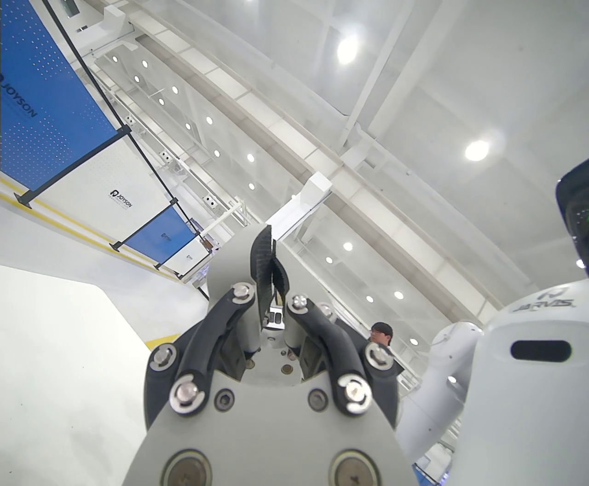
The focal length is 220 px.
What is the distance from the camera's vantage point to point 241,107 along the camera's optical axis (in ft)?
19.205

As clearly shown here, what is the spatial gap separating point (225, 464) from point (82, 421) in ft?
1.307

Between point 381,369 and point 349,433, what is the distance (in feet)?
0.089

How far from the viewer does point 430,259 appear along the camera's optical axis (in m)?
5.029

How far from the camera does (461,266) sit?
505.8 cm

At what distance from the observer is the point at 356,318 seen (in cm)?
670.8

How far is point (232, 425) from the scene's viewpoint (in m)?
0.059

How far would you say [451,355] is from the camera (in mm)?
420

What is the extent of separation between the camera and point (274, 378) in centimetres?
11.5

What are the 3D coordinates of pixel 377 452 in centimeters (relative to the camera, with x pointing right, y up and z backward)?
(2.6, -5.4, -5.3)

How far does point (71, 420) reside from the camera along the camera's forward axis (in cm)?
26.4

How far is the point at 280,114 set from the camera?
19.393ft

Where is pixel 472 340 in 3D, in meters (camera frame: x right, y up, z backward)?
(0.376, -0.184, -0.402)

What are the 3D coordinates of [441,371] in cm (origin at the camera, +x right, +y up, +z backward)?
(32.9, -25.3, -42.1)
